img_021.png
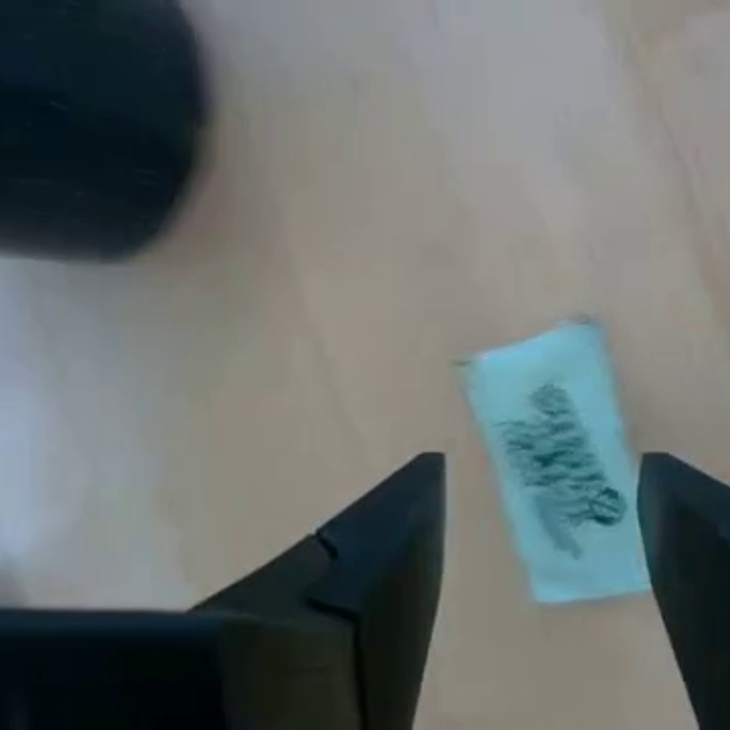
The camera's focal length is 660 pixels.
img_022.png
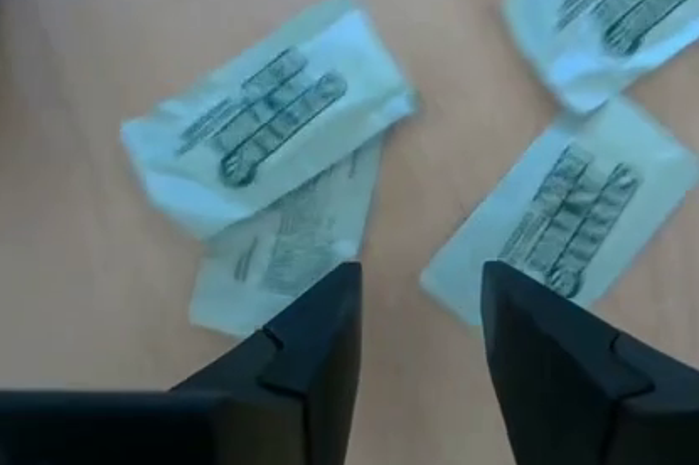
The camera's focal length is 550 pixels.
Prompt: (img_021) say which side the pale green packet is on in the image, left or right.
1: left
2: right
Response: 2: right

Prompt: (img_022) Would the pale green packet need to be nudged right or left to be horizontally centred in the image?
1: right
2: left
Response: 1: right

